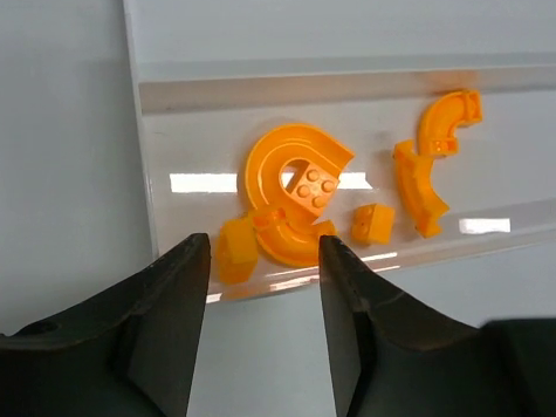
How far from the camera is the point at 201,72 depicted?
0.194 m

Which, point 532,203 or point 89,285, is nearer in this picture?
point 89,285

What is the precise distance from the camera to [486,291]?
222 mm

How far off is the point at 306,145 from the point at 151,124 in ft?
0.211

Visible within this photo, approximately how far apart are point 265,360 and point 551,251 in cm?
16.0

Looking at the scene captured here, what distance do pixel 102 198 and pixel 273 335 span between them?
0.293 ft

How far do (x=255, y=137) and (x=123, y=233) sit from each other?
0.221ft

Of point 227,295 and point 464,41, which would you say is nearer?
point 227,295

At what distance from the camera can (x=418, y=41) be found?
0.224m

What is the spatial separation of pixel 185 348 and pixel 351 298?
0.049 metres

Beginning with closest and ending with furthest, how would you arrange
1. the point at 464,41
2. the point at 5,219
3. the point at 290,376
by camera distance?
1. the point at 5,219
2. the point at 290,376
3. the point at 464,41

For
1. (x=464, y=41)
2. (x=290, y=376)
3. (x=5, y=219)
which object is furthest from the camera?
(x=464, y=41)

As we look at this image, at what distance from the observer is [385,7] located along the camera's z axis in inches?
8.67

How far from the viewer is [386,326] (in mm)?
75

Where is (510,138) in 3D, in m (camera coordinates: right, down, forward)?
(0.121, -0.036, 0.234)

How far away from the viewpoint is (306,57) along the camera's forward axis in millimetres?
207

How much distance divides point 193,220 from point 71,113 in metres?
0.064

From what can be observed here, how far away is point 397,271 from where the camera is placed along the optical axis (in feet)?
0.687

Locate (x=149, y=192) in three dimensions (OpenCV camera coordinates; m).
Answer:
(-0.051, -0.006, 0.181)

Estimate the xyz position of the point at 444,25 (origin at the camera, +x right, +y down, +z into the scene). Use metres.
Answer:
(0.085, -0.094, 0.229)

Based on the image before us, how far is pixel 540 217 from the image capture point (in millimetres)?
234

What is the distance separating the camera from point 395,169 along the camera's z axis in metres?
0.214
